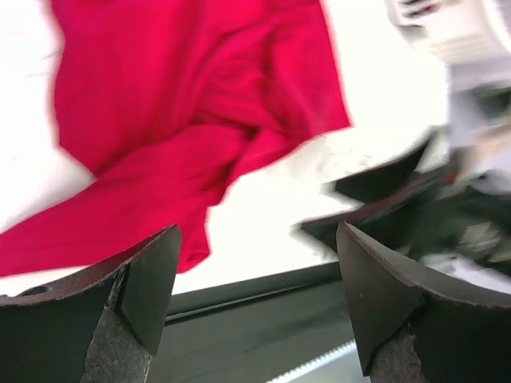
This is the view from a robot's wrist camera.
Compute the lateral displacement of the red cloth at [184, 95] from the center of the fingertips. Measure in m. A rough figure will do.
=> It comes to 0.08 meters left.
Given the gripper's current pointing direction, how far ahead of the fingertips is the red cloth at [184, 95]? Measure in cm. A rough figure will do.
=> Approx. 21 centimeters.
